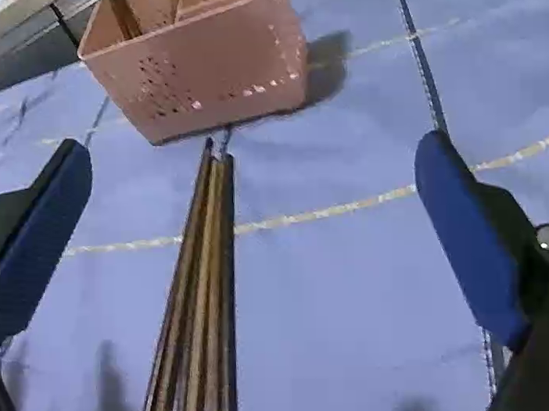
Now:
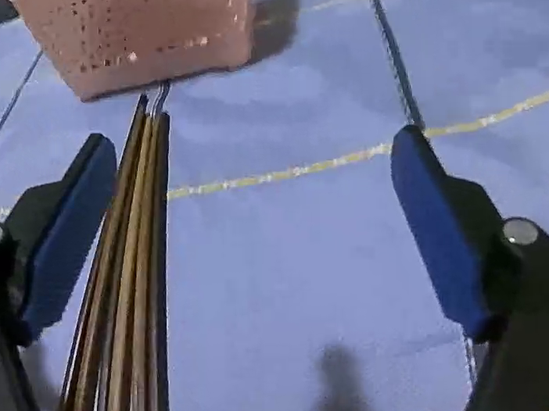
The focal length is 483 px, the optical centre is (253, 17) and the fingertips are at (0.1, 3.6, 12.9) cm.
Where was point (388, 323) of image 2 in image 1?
[431, 340]
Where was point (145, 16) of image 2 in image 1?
[207, 69]
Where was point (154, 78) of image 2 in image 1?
[217, 123]
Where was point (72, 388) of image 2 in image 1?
[153, 400]
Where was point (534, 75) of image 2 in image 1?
out of view
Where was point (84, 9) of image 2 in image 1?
[151, 66]
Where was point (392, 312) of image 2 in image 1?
[434, 330]
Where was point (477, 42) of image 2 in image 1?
[509, 80]
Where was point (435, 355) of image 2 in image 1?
[459, 362]
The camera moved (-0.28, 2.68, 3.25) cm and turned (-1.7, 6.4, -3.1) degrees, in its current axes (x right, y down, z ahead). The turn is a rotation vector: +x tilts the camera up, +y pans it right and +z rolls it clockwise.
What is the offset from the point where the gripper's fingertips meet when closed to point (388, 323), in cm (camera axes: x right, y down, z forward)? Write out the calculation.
In image 1: (431, 340)
Lens distortion: too large to triangulate
Estimated depth ≈ 16.2 cm
Right of the camera ≈ 5.5 cm
Down from the camera ≈ 12.5 cm
Offset = (right, down, depth) - fingertips = (5.5, 12.5, 16.2) - (0.1, 3.6, 12.9) = (5.4, 8.9, 3.3) cm
Is that point where the fingertips would close? no
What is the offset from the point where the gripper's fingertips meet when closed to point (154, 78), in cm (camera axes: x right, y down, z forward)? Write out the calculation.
In image 1: (217, 123)
Lens distortion: small
Without the rotation = (217, 123) rotated by (1.7, -6.4, 3.1) degrees = (157, 106)
Shift in y = 106 - 78 = 28 px
Pixels from centre = 106 - 17 = 89 px
Depth = (focal length * move down - pixels from centre * move ahead) / shift = (483 * 2.68 - 89 * 3.25) / 28 = (1294.44 - 289.25) / 28 = 1005.19 / 28 = 35.9 cm
Right of the camera ≈ -7.5 cm
Down from the camera ≈ 4.6 cm
Offset = (right, down, depth) - fingertips = (-7.5, 4.6, 35.9) - (0.1, 3.6, 12.9) = (-7.6, 1.0, 23.0) cm
Is that point where the fingertips would close? no
